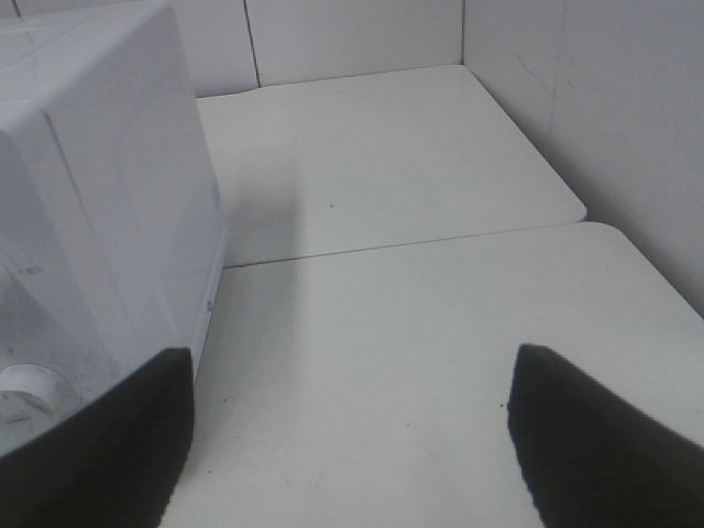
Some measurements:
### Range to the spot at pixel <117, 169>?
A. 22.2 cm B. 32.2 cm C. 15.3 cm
B. 32.2 cm

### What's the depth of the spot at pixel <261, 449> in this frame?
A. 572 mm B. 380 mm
B. 380 mm

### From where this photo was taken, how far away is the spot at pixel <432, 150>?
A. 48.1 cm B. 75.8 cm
B. 75.8 cm

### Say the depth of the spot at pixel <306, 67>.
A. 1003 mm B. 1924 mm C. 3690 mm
A. 1003 mm

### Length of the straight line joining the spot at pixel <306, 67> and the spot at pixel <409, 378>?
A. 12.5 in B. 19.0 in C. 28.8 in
C. 28.8 in

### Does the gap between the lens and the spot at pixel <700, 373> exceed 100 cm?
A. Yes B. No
B. No

